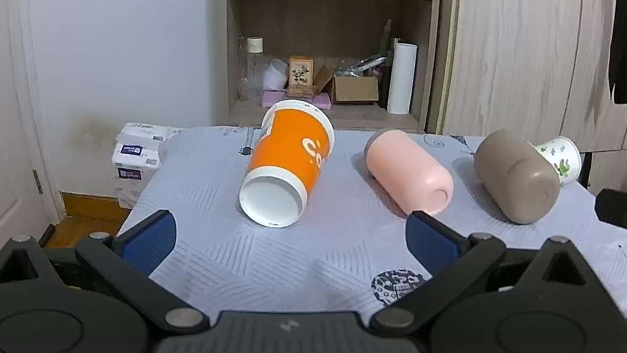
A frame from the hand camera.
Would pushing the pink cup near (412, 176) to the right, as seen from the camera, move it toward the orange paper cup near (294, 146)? no
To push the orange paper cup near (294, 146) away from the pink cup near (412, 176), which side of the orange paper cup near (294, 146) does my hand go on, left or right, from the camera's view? right
